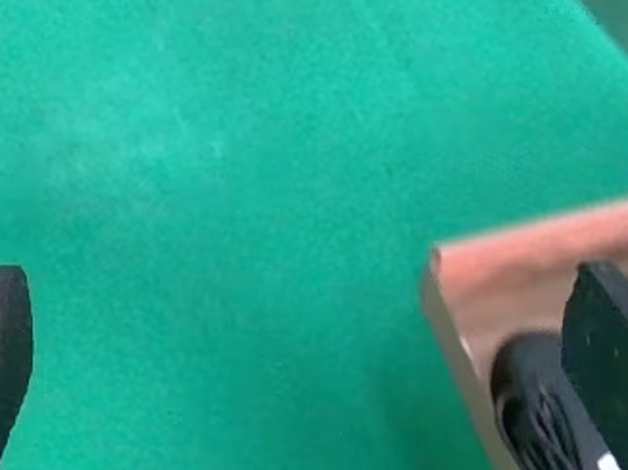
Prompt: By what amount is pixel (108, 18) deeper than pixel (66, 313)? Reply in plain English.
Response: Along the optical axis, pixel (108, 18) lies beyond pixel (66, 313) by 17.0 centimeters.

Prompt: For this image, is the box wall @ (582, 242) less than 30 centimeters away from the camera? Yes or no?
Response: no

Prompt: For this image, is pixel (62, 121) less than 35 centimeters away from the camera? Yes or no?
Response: no

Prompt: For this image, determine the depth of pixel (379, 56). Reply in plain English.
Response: Pixel (379, 56) is at a depth of 61.8 centimeters.

